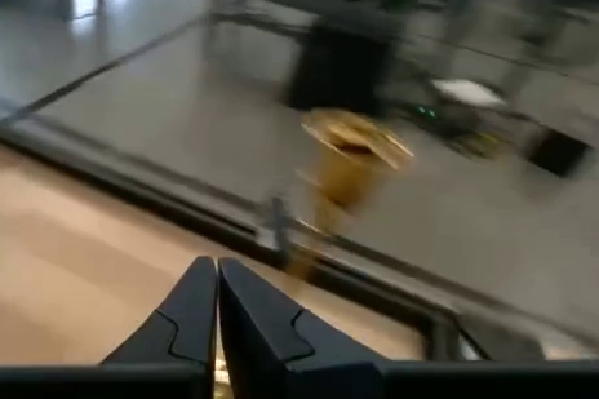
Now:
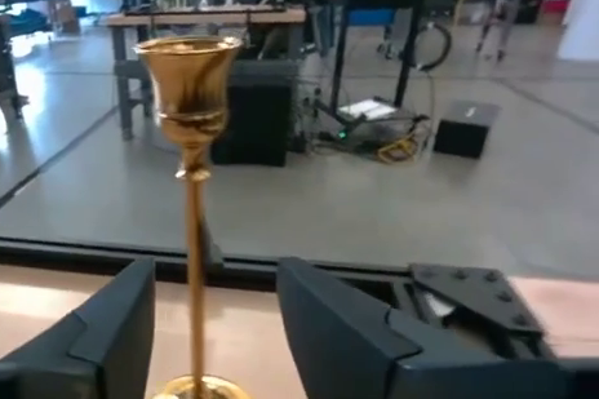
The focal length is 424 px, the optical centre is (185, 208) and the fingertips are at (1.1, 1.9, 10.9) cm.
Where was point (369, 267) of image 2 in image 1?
[420, 299]
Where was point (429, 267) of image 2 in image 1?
[476, 318]
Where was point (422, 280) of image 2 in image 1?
[467, 330]
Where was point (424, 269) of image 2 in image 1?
[471, 317]
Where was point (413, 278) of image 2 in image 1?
[458, 324]
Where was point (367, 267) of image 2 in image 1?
[418, 298]
